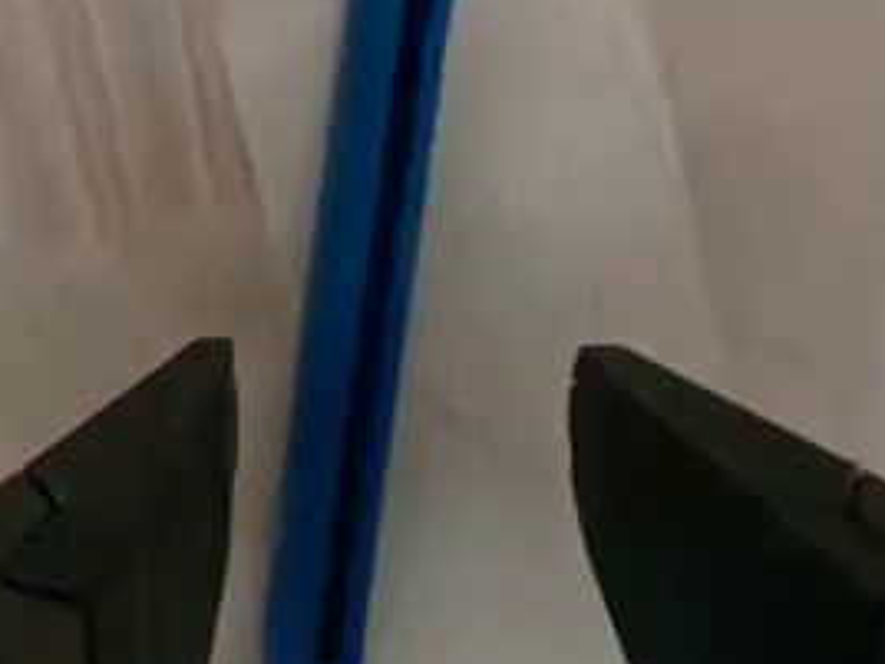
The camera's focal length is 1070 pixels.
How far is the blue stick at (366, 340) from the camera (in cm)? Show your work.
Actual span ≈ 1.1 cm
Edge pixels: (302, 332), (404, 346)
Span in pixels = √((404 − 302)² + (346 − 332)²) = 103 px
Depth = focal length × actual span / span in pixels = 1070 × 1.1 / 103 = 11.4 cm
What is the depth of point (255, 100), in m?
0.122
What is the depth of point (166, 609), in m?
0.076
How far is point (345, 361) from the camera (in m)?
0.120
